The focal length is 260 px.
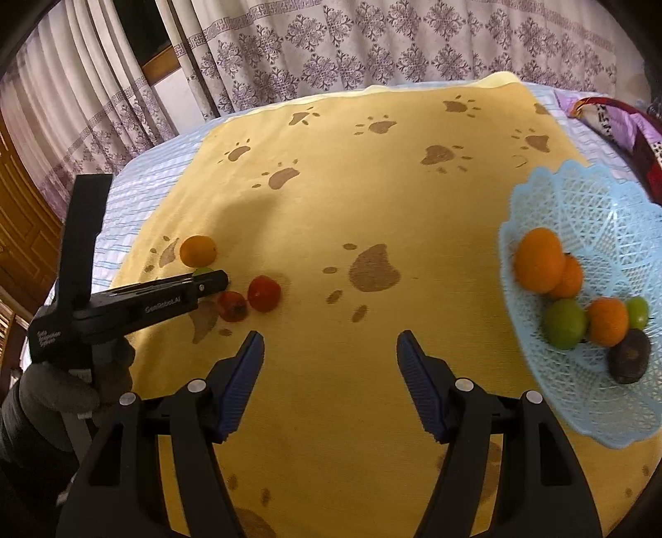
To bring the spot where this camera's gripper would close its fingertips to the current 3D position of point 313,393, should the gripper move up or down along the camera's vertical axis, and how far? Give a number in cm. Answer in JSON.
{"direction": "down", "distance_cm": 4.4}

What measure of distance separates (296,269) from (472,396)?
0.573 feet

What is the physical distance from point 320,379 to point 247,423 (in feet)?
0.207

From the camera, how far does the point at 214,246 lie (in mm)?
251

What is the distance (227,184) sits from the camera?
33.0 cm

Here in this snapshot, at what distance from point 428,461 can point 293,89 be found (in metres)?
0.899

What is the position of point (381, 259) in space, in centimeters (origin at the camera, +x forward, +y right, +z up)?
(19.7, 4.2, 1.0)

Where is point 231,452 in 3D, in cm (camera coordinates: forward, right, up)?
(13.6, -6.7, -12.7)

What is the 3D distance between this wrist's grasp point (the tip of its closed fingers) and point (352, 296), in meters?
0.064

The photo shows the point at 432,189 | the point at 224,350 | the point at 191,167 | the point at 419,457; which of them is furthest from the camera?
the point at 191,167

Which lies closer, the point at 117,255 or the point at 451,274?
the point at 451,274

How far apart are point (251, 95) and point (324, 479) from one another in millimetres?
893

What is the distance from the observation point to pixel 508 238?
0.425ft

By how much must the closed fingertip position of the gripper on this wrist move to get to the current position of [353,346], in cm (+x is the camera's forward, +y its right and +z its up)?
(3.7, 1.6, -1.4)

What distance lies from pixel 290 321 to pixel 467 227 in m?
0.162

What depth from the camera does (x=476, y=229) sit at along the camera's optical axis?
18.3cm

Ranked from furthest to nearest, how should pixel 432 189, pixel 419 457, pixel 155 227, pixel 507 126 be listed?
pixel 155 227
pixel 507 126
pixel 432 189
pixel 419 457

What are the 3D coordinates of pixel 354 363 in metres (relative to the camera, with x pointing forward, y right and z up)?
(0.159, 0.017, -0.060)

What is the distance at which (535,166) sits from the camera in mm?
197

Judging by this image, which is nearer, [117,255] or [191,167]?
[117,255]

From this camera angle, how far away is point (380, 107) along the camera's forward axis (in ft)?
1.144

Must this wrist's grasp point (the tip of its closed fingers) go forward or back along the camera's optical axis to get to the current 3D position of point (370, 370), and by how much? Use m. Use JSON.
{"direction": "forward", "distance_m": 0.024}

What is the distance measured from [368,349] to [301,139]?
0.323 metres

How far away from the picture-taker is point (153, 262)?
0.901 feet

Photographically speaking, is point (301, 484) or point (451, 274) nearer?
point (301, 484)

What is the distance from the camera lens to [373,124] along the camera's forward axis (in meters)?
0.326

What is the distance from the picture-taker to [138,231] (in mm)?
349
